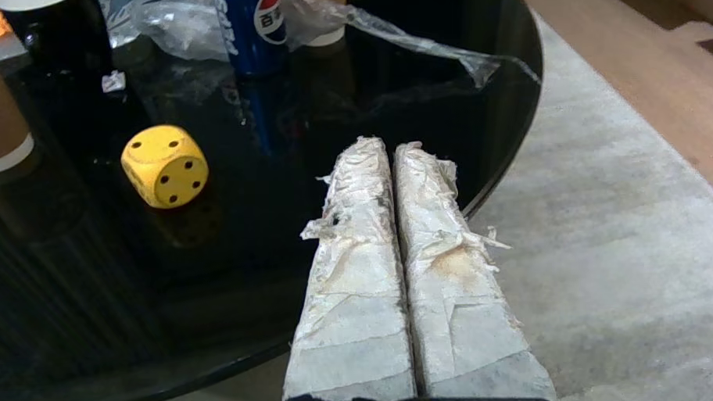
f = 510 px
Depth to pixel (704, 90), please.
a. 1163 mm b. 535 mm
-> a
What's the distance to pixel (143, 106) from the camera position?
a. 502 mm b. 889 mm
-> a
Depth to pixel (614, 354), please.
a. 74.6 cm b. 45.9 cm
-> a
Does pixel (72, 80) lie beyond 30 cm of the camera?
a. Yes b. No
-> a
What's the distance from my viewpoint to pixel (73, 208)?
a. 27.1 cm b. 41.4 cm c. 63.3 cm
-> b
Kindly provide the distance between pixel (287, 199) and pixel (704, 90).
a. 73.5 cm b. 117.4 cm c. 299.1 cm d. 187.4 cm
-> b
